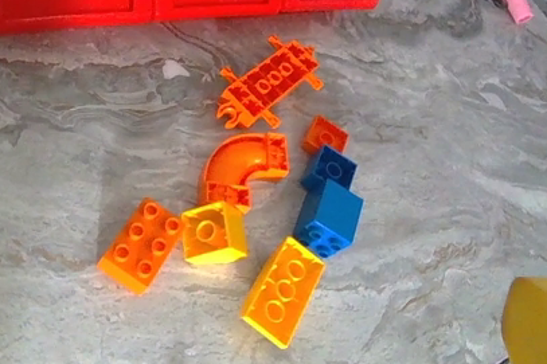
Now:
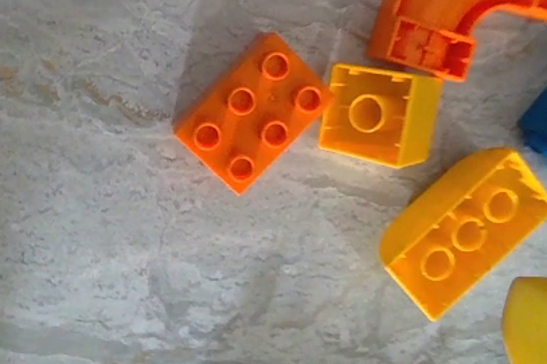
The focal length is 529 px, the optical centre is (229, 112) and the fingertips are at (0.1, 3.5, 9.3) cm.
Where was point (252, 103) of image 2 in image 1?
[142, 231]
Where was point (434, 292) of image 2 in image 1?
[279, 329]
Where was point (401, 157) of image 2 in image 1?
[231, 250]
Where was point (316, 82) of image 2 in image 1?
[174, 215]
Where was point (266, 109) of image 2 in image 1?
[151, 233]
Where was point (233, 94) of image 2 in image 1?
[131, 228]
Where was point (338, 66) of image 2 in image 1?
[184, 212]
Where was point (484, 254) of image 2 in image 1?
[298, 301]
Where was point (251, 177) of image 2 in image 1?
[152, 273]
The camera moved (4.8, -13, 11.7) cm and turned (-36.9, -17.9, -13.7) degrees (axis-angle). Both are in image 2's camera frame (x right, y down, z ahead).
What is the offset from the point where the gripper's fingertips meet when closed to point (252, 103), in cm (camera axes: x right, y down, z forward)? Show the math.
Same point in image 1: (142, 231)
Lens distortion: small
Without the rotation = (142, 231) rotated by (36.9, 17.9, 13.7) degrees = (330, -130)
Disparity in y = -130 - 103 = -233 px
Pixels from centre = -130 - 112 = -242 px
Depth = (focal length · move down - pixels from centre · move ahead) / disparity = (529 · (-13) - (-242) · 11.7) / (-233) = (-6877 - (-2831.4)) / (-233) = -4045.6 / (-233) = 17.4 cm
Right of the camera = (x - centre x) · depth / focal length = (252 - 229) · 17.4 / 529 = 0.8 cm
Down from the camera = (y - centre y) · depth / focal length = (103 - 112) · 17.4 / 529 = -0.3 cm
From the fingertips = (right, down, depth) - fingertips = (0.8, -0.3, 17.4) - (0.1, 3.5, 9.3) = (0.7, -3.8, 8.1) cm
Would closing now pinch that exact spot? no
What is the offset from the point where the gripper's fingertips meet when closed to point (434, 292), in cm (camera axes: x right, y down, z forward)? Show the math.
Same point in image 1: (279, 329)
Lens distortion: small
Without the rotation = (279, 329) rotated by (36.9, 17.9, 13.7) degrees = (440, 4)
Disparity in y = 4 - 292 = -288 px
Pixels from centre = 4 - 112 = -108 px
Depth = (focal length · move down - pixels from centre · move ahead) / disparity = (529 · (-13) - (-108) · 11.7) / (-288) = (-6877 - (-1263.6)) / (-288) = -5613.4 / (-288) = 19.5 cm
Right of the camera = (x - centre x) · depth / focal length = (434 - 229) · 19.5 / 529 = 7.6 cm
Down from the camera = (y - centre y) · depth / focal length = (292 - 112) · 19.5 / 529 = 6.6 cm
From the fingertips = (right, down, depth) - fingertips = (7.6, 6.6, 19.5) - (0.1, 3.5, 9.3) = (7.5, 3.1, 10.2) cm
Would closing now pinch that exact spot? no
